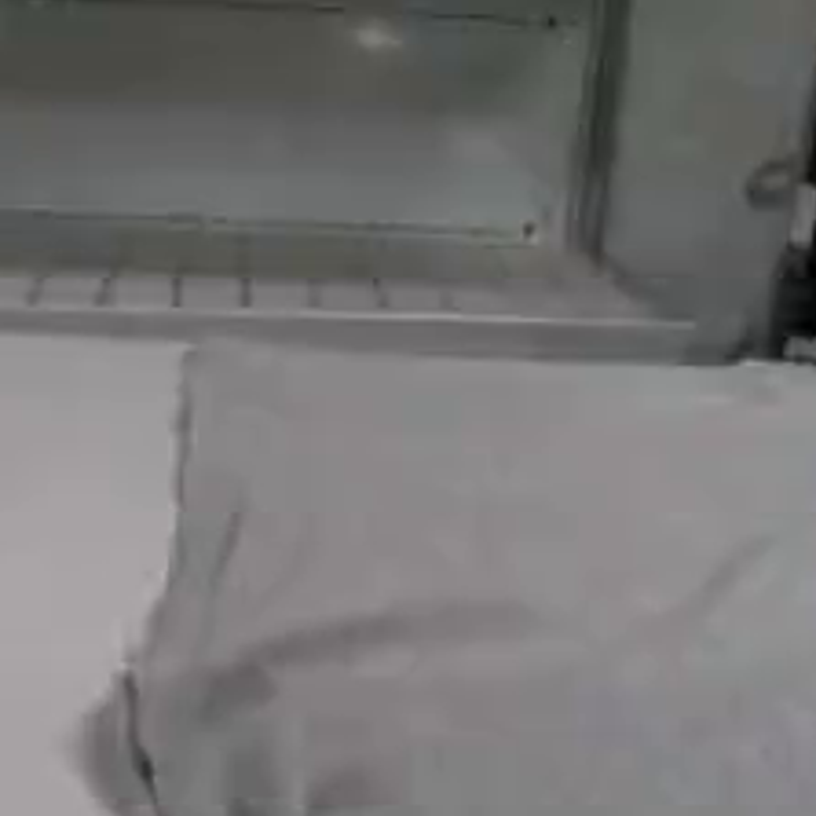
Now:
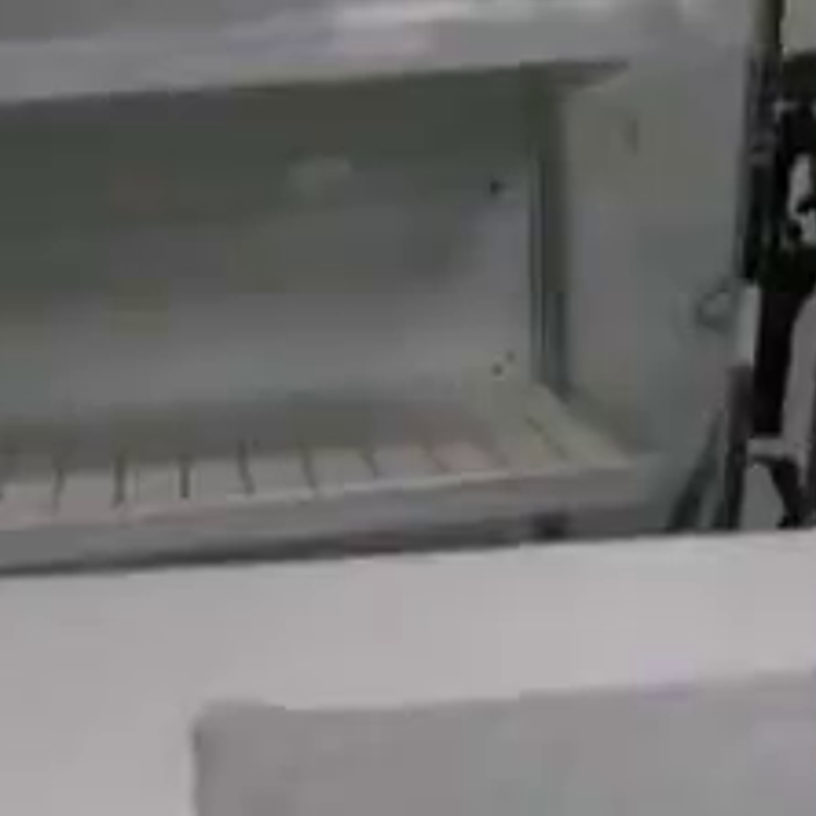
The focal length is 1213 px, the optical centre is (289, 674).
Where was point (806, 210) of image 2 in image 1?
out of view
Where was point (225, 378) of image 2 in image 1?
[237, 199]
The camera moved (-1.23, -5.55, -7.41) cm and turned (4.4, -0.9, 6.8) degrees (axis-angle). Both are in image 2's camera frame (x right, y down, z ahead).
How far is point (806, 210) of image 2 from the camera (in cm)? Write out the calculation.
Match in image 1: out of view, so can't triangulate
Estimated depth ≈ 118.5 cm
